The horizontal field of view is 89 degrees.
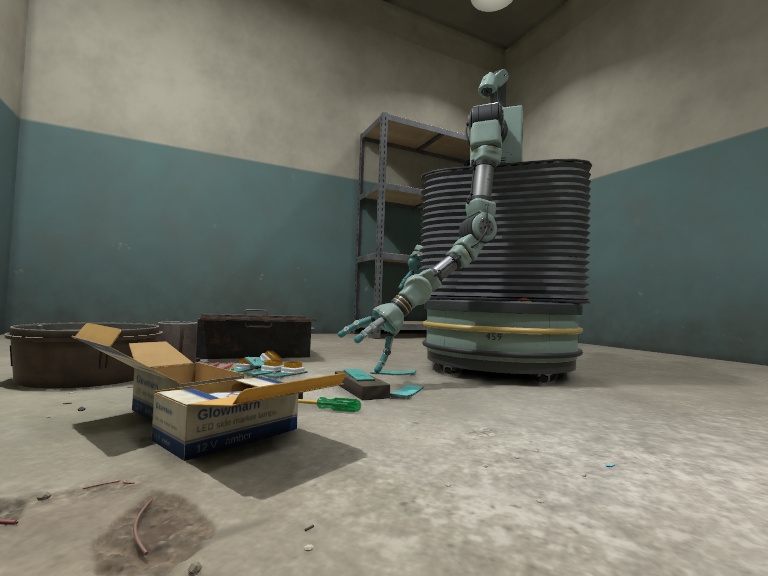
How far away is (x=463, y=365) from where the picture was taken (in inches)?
48.18

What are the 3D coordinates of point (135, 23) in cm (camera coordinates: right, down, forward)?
(-148.4, -157.9, 232.7)

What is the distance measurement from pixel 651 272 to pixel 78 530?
2749 mm

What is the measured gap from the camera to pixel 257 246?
2.60 meters

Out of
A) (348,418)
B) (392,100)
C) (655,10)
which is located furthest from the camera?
(392,100)

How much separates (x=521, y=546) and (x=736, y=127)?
256.4 cm

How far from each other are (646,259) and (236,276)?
2.56 meters

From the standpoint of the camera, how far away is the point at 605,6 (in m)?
2.70

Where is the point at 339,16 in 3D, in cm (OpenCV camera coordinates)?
(-33.0, -201.3, 289.0)

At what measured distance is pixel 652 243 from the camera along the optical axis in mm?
2340

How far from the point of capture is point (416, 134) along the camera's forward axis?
9.451 ft

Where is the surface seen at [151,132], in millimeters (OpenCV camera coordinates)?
(-1403, -938, 2351)

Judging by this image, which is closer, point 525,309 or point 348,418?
point 348,418

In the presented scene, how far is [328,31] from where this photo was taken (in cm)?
285.0

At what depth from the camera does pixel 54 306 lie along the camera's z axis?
2.13 metres

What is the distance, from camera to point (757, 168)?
191.3 cm

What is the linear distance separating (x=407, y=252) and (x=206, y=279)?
4.828 feet

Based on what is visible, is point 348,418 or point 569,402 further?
point 569,402

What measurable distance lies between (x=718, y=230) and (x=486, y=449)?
7.220 ft

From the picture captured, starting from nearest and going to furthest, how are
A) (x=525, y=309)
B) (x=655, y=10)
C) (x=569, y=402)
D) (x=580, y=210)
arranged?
(x=569, y=402)
(x=525, y=309)
(x=580, y=210)
(x=655, y=10)

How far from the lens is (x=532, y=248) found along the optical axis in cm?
125.7

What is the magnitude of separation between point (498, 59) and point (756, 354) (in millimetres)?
3020

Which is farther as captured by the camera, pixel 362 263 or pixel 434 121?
pixel 434 121
